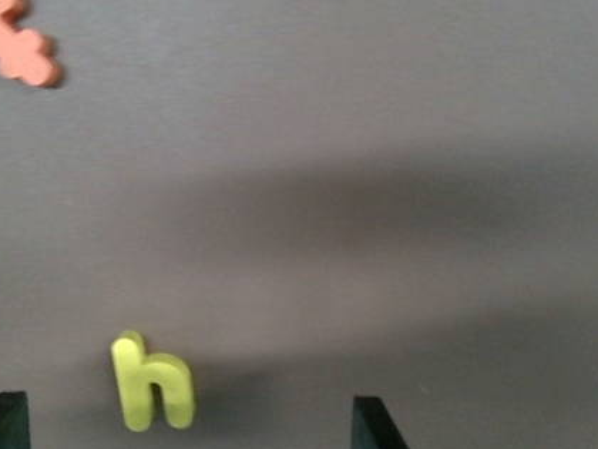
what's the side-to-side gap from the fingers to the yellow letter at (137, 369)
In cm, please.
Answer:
left by 2.0
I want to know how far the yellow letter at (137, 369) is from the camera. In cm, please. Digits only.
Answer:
18.1
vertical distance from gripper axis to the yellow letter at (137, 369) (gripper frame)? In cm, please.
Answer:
up by 0.4
